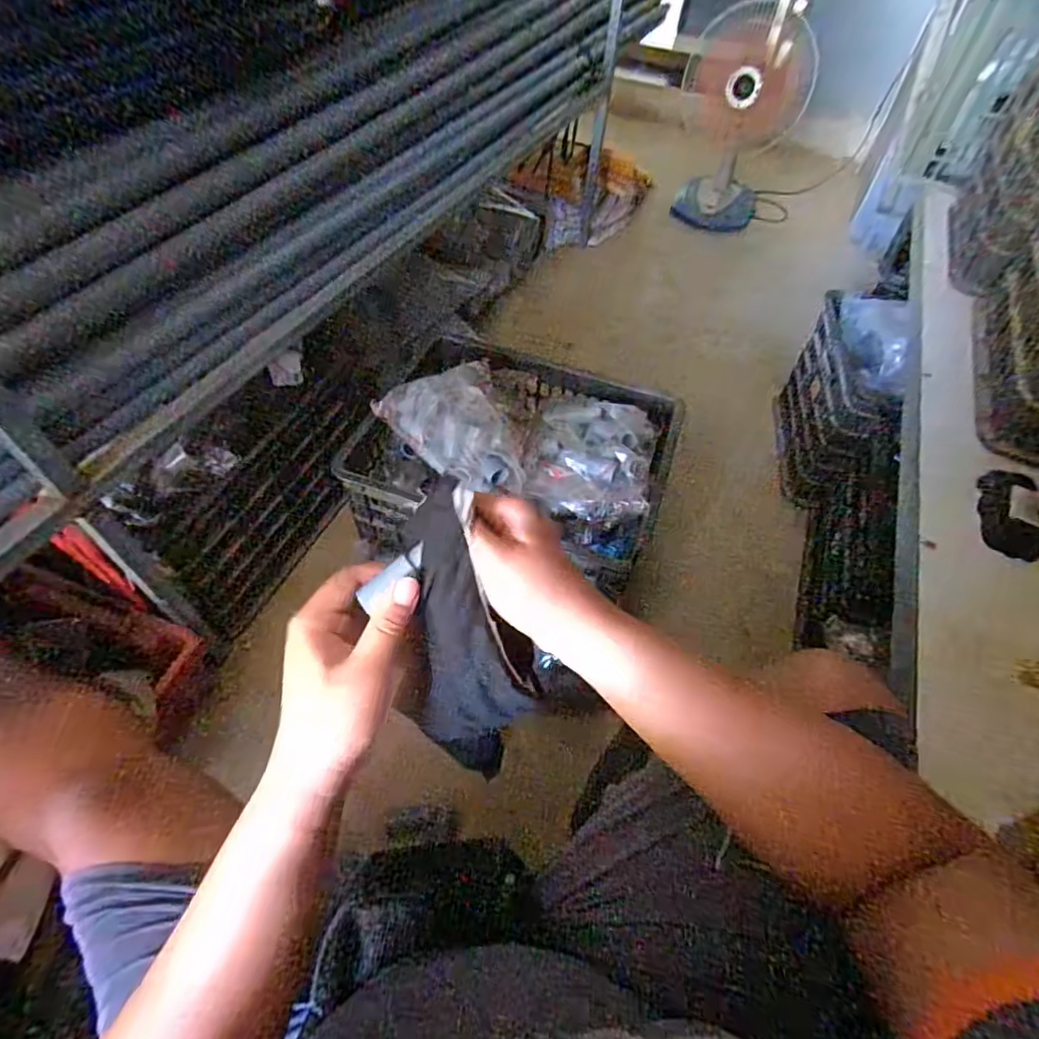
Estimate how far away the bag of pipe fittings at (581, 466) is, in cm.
87.7
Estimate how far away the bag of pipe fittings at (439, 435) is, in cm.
82.6
